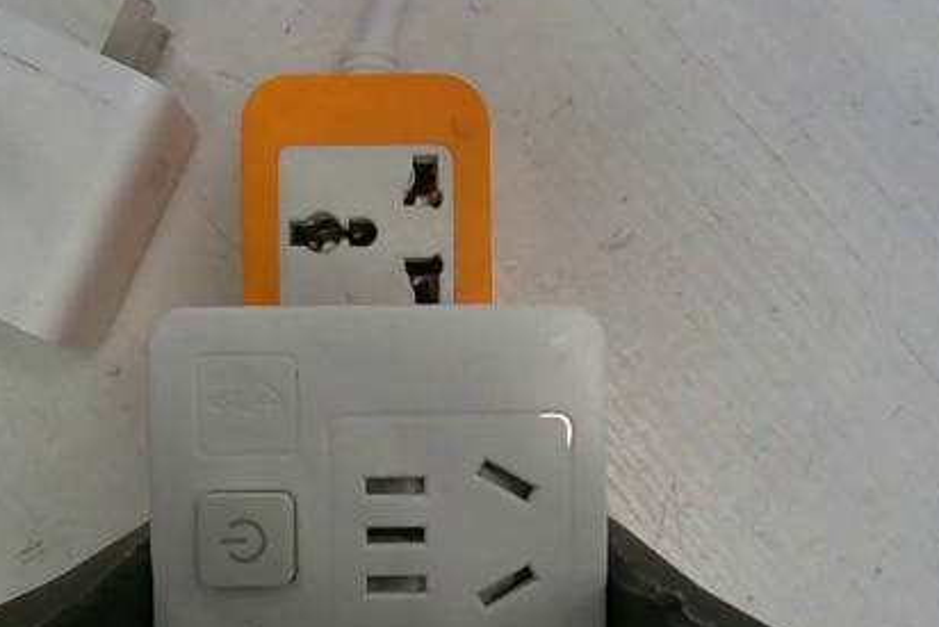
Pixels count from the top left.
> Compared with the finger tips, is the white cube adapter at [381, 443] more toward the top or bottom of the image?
top
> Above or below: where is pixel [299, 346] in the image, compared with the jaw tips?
above
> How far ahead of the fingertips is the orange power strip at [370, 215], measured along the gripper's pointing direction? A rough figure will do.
6 centimeters
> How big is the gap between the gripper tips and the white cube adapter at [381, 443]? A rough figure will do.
4 centimeters
